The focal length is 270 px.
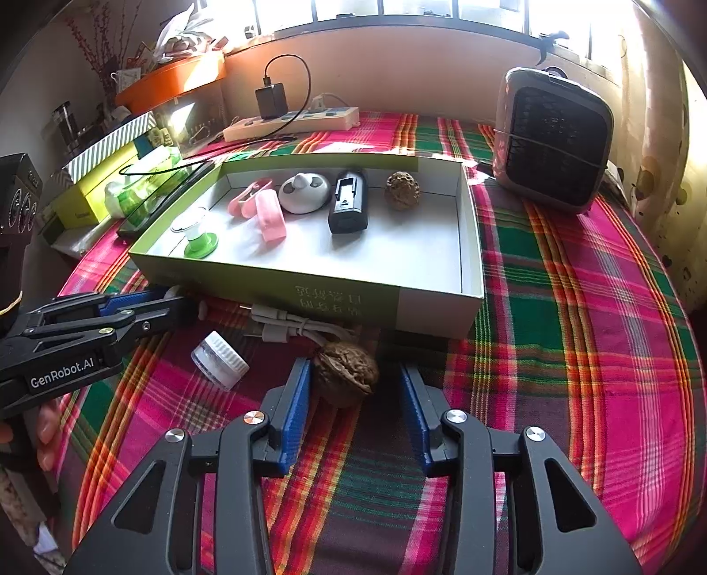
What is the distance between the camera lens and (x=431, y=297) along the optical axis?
11.3 centimetres

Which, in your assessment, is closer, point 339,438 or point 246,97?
point 339,438

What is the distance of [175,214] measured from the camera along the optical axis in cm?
20.0

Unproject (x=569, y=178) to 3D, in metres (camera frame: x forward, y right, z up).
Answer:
(0.169, 0.198, 0.107)

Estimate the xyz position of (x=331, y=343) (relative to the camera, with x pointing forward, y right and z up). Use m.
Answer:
(0.118, -0.009, -0.021)

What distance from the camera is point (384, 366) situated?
13.1 cm

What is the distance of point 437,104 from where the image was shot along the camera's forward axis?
1.343 feet

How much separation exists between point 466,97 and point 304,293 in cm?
50.5

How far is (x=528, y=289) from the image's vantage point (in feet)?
0.495

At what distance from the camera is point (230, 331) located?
0.497ft

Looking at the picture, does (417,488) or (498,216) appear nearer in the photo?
(417,488)

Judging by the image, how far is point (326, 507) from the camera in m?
0.090

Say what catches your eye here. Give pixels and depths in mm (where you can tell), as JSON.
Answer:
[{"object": "small heater", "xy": [553, 137], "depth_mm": 156}, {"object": "white cable", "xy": [292, 330]}, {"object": "shallow green box", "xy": [442, 310], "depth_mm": 118}, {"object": "small white-lidded jar", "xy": [221, 361], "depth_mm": 113}]

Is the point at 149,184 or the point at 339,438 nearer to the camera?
the point at 339,438

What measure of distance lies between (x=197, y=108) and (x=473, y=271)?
640 mm

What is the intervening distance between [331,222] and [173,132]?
0.516 metres

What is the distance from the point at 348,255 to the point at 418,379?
104 mm

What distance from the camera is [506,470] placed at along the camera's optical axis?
6.1cm
